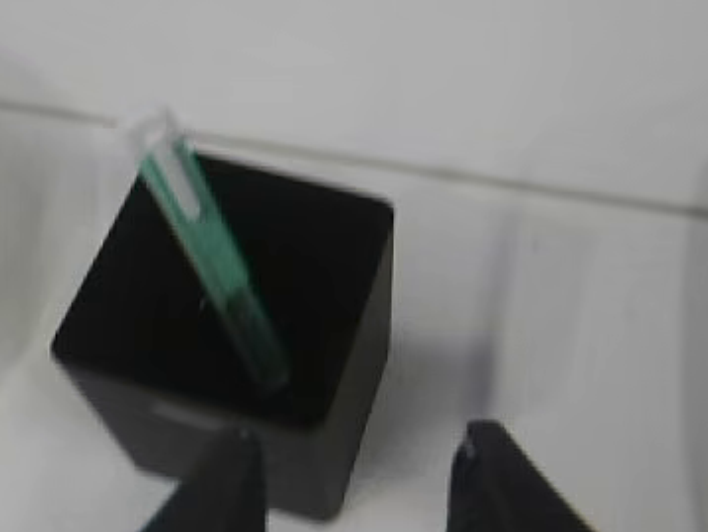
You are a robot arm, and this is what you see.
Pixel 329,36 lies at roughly 17.2 inches from the camera.
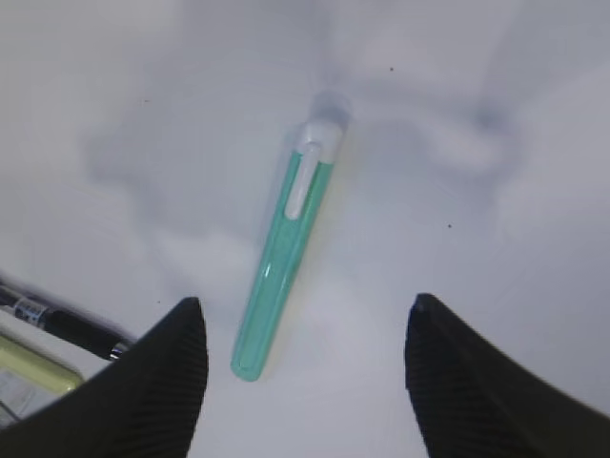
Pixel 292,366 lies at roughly 8.5 inches from the camera.
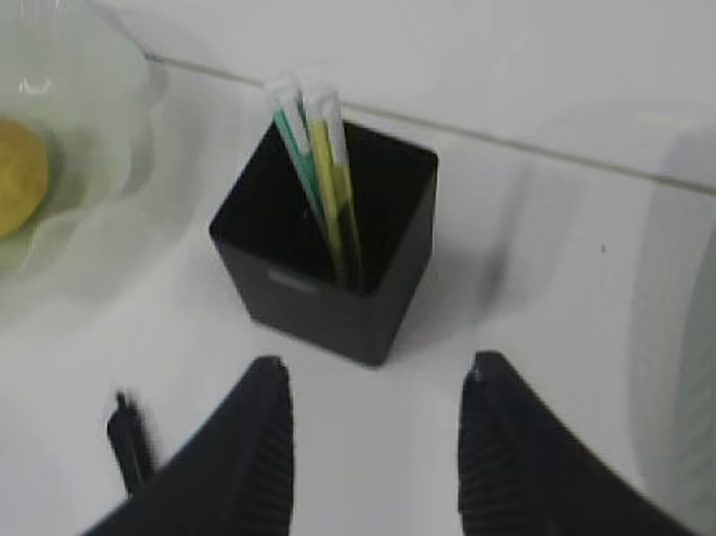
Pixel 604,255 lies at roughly 16.2 inches from the camera.
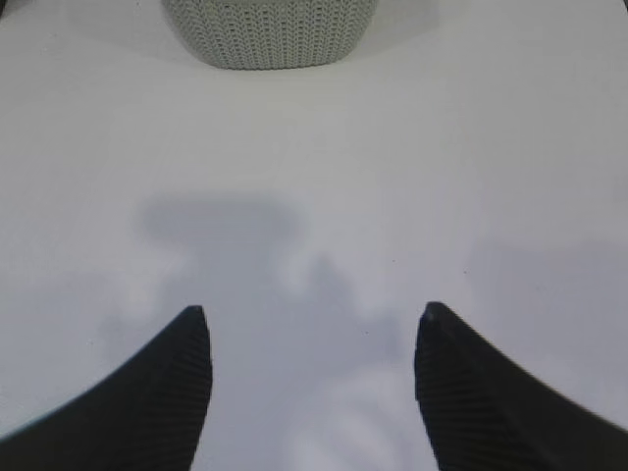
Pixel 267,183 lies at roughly 12.3 inches from the camera.
